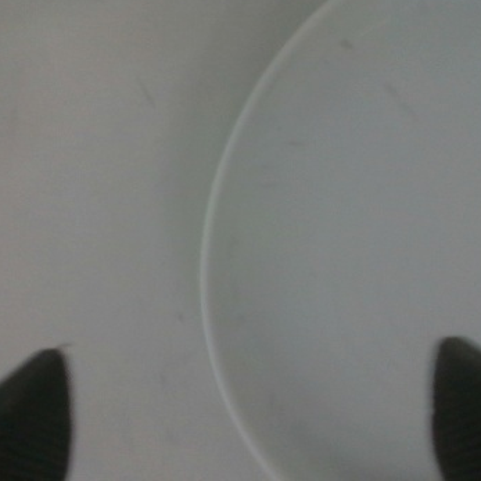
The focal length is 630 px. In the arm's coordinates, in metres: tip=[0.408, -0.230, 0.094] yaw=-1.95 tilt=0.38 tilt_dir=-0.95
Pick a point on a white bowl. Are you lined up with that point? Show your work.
White bowl: at (438, 205)
Going straight down, the gripper lands at: (205, 322)
Offset right in the image ≈ 0.073 m
Offset up in the image ≈ 0.029 m
Image right, in the arm's axes = (cos(yaw), sin(yaw)) = (cos(-1.95), sin(-1.95)) = (-0.370, -0.929)
Image up, in the arm's axes = (-sin(yaw), cos(yaw)) = (0.929, -0.370)
Move = offset right × image right + offset up × image up = 0.073 × (-0.370, -0.929) + 0.029 × (0.929, -0.370) = (0.000, -0.079) m
New position = tip + move = (0.408, -0.230) + (0.000, -0.079) = (0.408, -0.309) m
Distance to move = √(0.000² + (-0.079)²) = 0.079 m
Lined up (within 0.02 m)? 0.079 ≥ 0.02, so no
